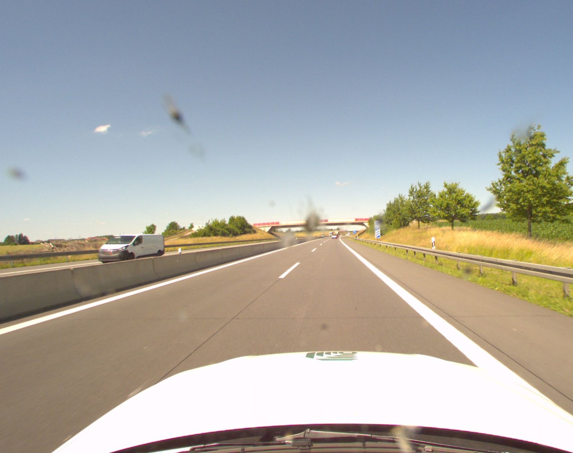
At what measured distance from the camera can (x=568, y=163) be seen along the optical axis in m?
18.5

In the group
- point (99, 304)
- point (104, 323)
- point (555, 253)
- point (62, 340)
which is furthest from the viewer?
point (555, 253)

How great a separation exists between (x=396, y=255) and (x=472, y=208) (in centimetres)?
1836

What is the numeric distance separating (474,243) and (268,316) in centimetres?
1795

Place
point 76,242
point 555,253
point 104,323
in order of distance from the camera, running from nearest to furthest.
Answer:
point 104,323 < point 555,253 < point 76,242

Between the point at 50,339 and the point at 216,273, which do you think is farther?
the point at 216,273

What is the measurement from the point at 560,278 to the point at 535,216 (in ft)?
60.8

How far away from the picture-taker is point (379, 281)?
9.52 metres

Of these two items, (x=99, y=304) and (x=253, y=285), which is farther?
(x=253, y=285)

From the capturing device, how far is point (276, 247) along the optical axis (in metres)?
35.7

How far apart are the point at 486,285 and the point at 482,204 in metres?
27.6

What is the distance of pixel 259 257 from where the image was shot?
2273 centimetres

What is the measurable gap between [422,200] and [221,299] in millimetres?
43382

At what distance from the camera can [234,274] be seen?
1284 cm

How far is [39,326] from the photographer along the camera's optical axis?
620 centimetres

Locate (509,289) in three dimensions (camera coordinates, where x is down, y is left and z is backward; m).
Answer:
(1.57, -5.63, -7.24)

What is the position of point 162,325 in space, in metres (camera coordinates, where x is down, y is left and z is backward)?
(1.68, 2.07, -5.73)

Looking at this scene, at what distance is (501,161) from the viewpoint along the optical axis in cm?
2078

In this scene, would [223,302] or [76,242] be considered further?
[76,242]

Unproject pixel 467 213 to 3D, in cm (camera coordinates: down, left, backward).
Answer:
(-132, -1974, -3185)

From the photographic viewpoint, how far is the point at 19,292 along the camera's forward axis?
285 inches

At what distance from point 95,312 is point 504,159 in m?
24.0

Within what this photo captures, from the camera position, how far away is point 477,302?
20.7ft
